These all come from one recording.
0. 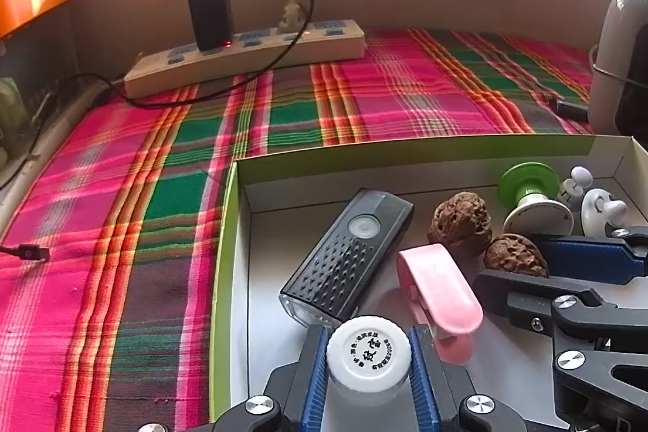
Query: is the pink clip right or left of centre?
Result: right
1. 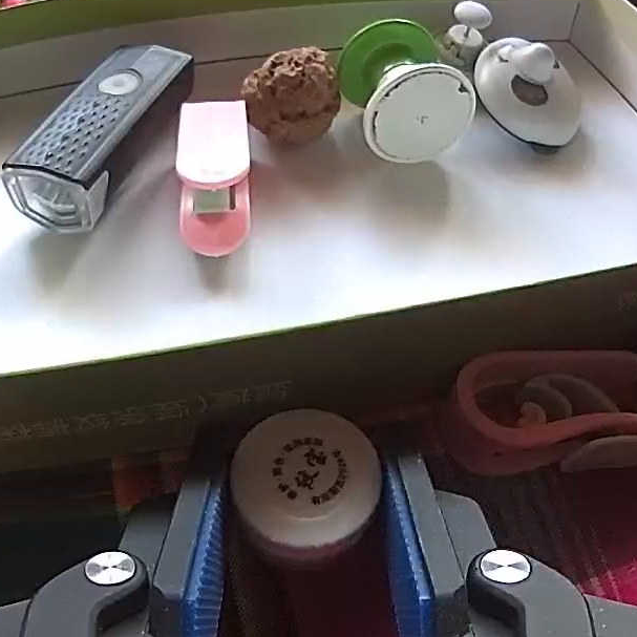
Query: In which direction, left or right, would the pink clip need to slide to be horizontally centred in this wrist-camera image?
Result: right
